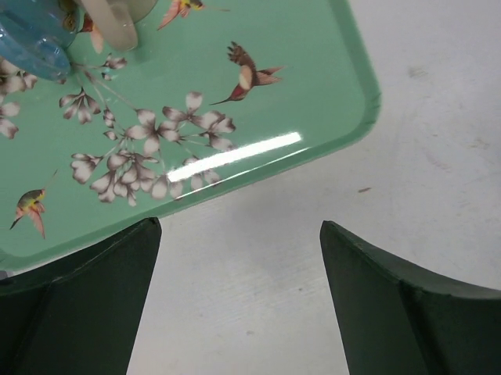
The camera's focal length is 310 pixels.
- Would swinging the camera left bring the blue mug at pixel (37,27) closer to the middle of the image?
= yes
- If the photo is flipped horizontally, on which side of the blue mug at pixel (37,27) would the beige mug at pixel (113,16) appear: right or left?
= left
